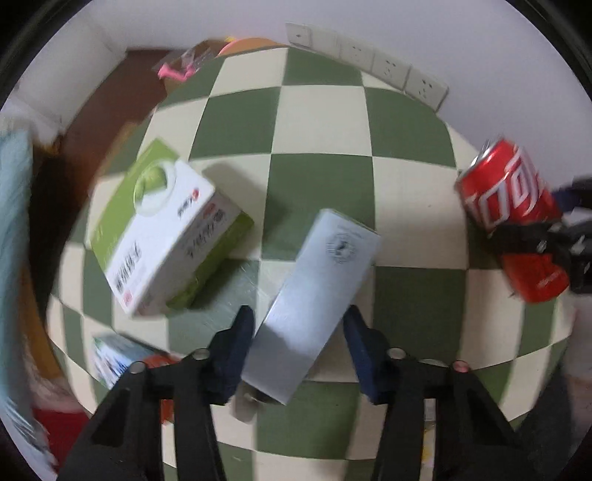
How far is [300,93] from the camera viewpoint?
0.167m

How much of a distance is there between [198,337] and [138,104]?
1.317 meters

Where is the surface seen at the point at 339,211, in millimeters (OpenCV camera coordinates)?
(28, -27, 150)

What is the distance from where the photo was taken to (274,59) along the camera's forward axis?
0.180m

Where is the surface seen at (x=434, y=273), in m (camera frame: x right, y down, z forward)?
(0.096, 0.015, 0.139)

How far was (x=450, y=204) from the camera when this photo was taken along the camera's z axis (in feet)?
0.470

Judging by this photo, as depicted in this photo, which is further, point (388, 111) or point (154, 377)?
point (388, 111)

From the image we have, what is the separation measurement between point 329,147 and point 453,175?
10.4cm

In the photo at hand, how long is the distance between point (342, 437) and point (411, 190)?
0.195 meters

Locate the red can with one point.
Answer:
(514, 218)

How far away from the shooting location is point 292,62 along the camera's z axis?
17.6 cm

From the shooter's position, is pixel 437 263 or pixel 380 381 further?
pixel 437 263

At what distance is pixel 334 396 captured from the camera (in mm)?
134

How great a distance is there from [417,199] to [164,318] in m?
0.214

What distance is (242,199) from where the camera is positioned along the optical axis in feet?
0.517

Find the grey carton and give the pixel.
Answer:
(315,315)

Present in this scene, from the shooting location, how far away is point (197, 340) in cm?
14.7

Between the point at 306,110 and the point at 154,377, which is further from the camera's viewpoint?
the point at 306,110

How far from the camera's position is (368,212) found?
148 millimetres
